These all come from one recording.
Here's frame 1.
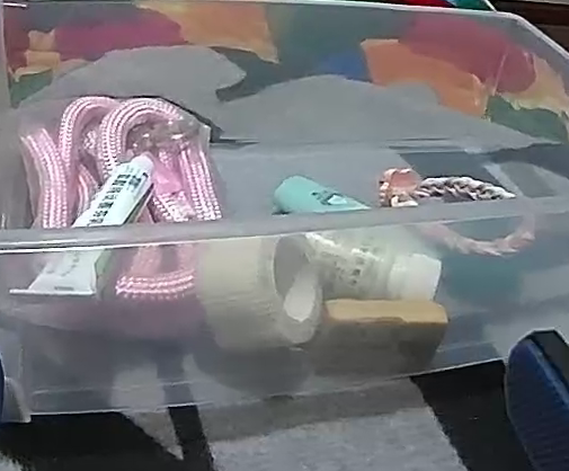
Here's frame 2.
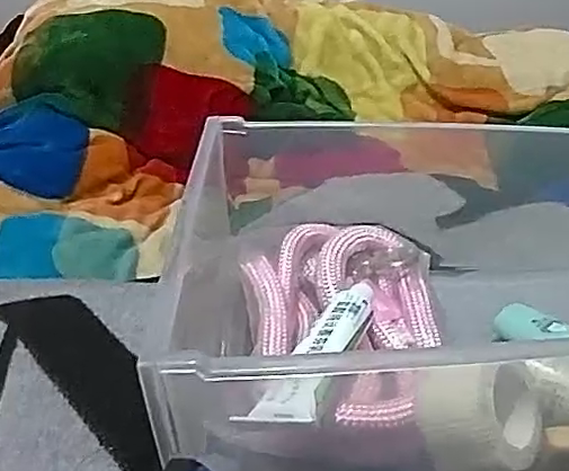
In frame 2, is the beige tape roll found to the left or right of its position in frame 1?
Right.

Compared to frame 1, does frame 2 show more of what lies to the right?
No.

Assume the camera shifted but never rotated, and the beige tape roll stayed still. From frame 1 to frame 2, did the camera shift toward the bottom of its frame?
No.

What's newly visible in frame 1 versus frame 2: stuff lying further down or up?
Down.

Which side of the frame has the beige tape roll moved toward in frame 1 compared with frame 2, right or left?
Left.

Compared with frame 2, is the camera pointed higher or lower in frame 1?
Lower.

